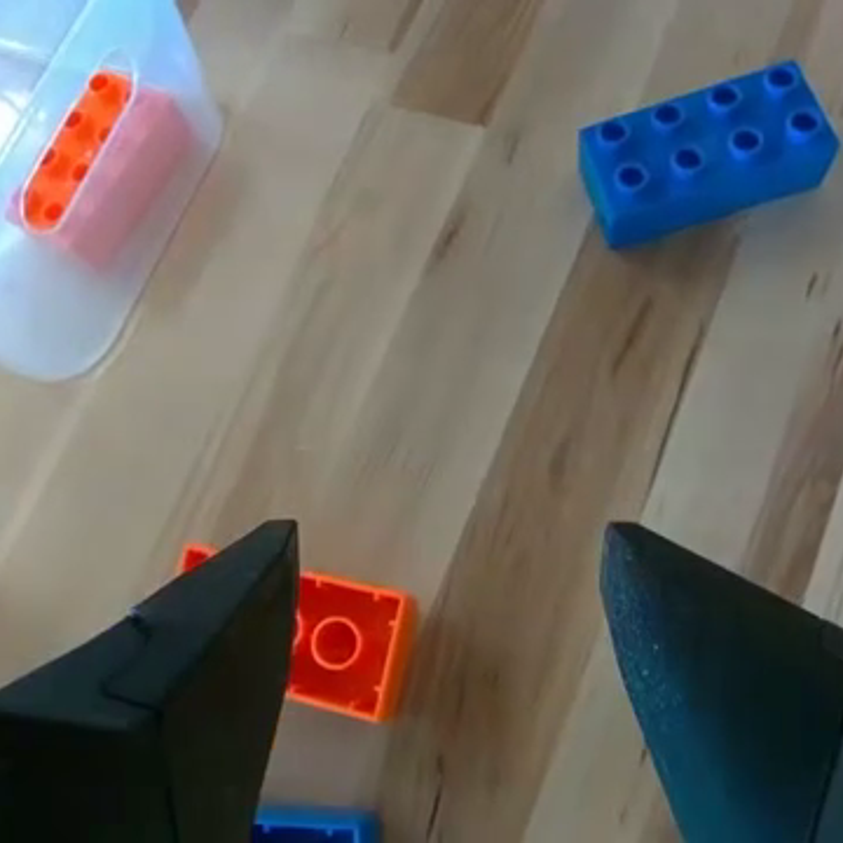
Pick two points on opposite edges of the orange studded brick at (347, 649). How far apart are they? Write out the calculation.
Physical size ≈ 3.2 cm
Edges: (333, 710), (363, 585)
Size in pixels = √((363 − 333)² + (710 − 585)²) = 129 px
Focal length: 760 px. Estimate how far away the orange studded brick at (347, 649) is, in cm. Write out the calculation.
Depth = focal length × physical size ÷ size in pixels = 760 × 3.2 ÷ 129 = 18.9 cm
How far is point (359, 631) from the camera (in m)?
0.195
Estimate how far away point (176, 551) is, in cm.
23.3
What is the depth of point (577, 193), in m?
0.240
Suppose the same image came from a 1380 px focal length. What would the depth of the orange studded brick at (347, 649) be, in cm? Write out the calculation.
Depth = focal length × physical size ÷ size in pixels = 1380 × 3.2 ÷ 129 = 34.2 cm
